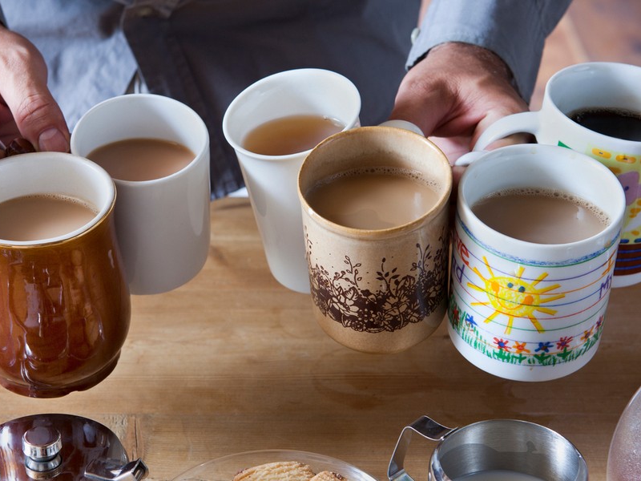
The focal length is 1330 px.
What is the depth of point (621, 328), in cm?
80.6
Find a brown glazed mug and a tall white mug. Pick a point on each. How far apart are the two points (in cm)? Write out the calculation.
Brown glazed mug: pixel (44, 279), depth: about 68.4 cm
Tall white mug: pixel (285, 168), depth: about 72.4 cm
Gap in the image plane: about 13.8 cm
Depth gap = 72.4 - 68.4 = 4.0 cm
Total distance = sqrt(gap in the image plane^2 + depth gap^2) = sqrt(13.8^2 + 4.0^2) = 14.4 cm
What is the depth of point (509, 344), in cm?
69.4
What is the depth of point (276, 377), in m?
0.786
